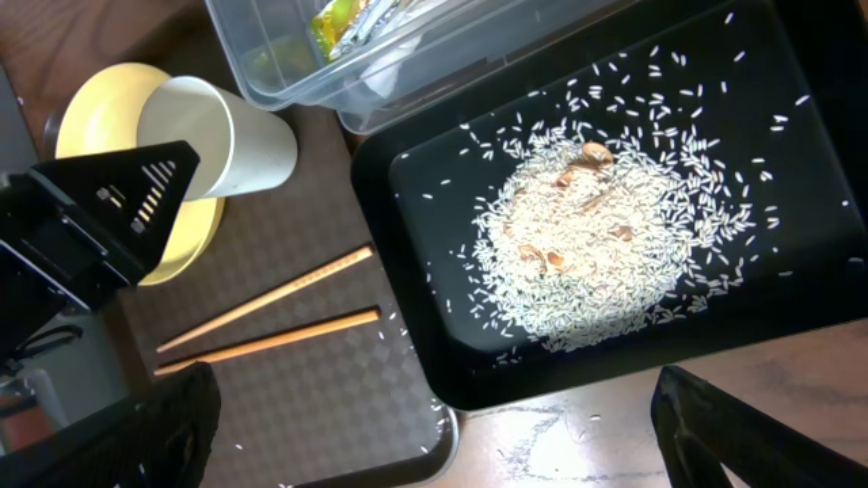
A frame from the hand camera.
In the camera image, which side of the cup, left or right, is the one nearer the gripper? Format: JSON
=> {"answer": "right"}
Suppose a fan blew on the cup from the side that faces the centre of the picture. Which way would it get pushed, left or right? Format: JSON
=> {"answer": "left"}
